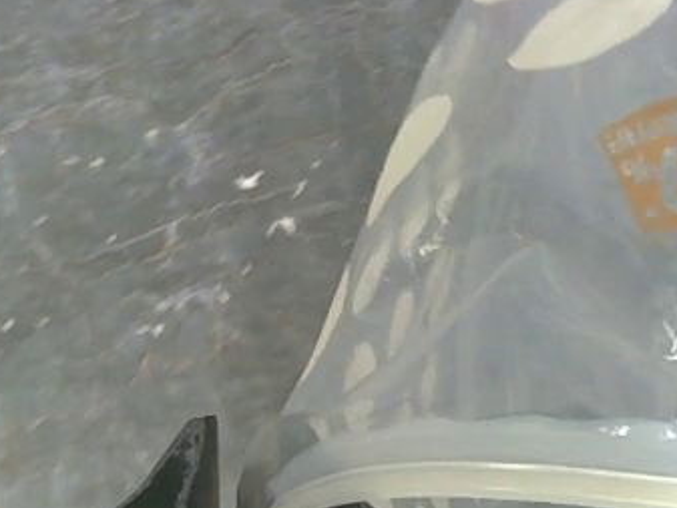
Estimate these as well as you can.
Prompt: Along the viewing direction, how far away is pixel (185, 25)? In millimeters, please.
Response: 384 mm

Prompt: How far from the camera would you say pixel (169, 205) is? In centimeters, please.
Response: 36.8 cm

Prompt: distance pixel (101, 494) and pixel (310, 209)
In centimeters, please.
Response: 15.0 cm

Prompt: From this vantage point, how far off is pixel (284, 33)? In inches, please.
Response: 15.6 in

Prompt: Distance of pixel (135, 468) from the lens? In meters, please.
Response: 0.344 m

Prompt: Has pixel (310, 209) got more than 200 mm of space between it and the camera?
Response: yes

